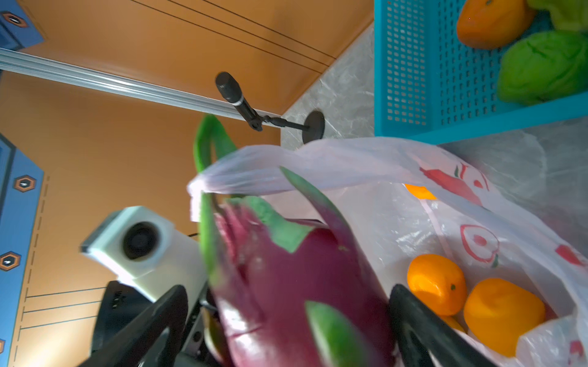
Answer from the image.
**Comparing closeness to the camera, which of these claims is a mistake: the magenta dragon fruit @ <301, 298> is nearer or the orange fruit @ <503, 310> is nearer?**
the orange fruit is nearer

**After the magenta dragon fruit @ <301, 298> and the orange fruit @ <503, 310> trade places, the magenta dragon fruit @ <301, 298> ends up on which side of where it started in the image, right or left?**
right

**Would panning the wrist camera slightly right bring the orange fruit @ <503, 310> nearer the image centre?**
yes

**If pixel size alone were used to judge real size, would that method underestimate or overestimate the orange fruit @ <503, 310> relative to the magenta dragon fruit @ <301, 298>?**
underestimate

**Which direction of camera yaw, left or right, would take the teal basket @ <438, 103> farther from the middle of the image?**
left

